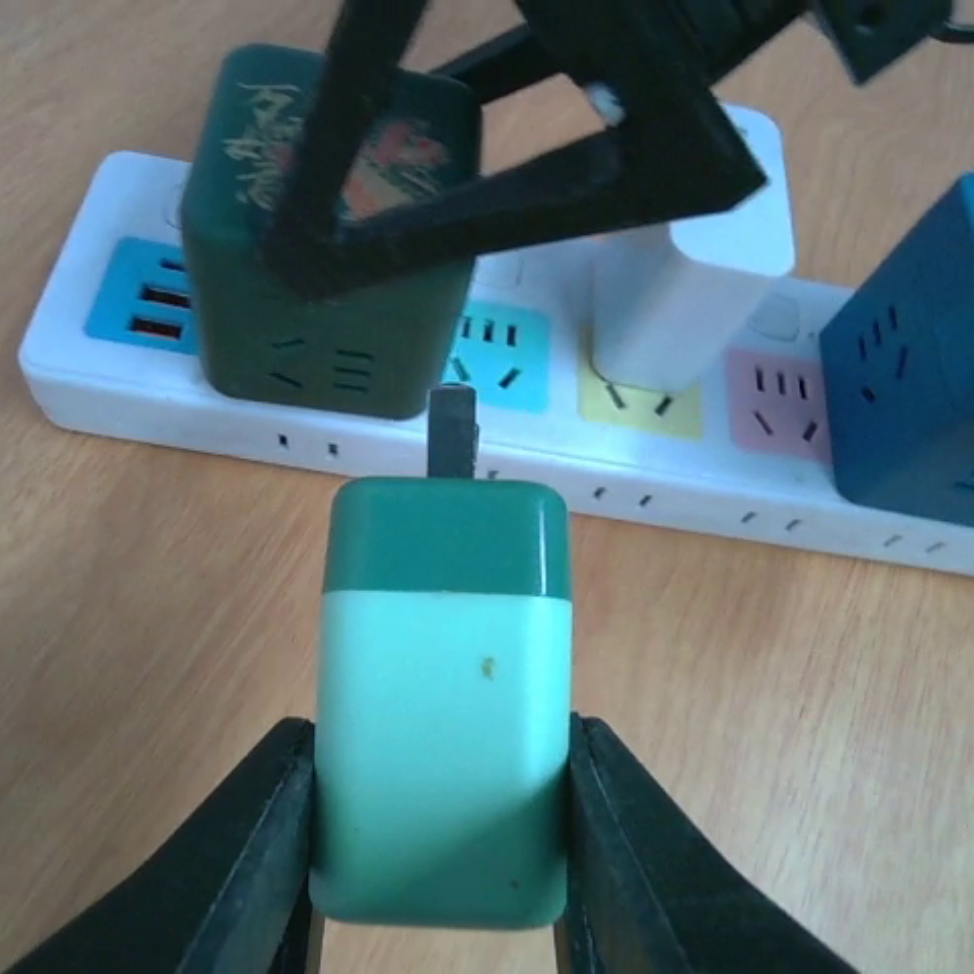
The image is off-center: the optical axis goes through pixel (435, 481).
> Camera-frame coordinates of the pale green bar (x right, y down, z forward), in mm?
(1, 21, 80)
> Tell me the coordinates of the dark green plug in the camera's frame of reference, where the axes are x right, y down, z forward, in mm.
(-15, -27, 170)
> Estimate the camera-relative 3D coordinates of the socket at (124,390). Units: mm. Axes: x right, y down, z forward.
(-76, -22, 193)
